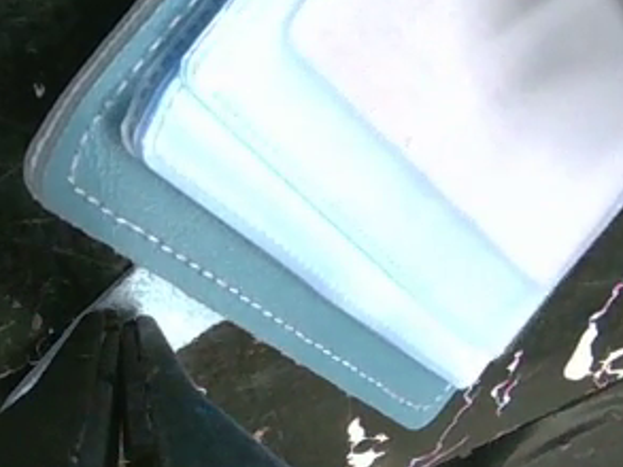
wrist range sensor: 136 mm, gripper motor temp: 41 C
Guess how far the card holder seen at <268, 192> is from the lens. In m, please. 0.121 meters
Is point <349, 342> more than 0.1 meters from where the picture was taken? yes
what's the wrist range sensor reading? 136 mm
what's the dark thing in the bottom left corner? It looks like part of the gripper.
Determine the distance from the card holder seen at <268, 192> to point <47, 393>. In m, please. 0.039 meters
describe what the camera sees A light blue, wallet-like item with white stitching and layered pockets lies on a dark, glossy, marked surface, with a dark gripper part at the lower left.
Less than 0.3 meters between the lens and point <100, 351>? yes
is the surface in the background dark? Yes, it's dark.
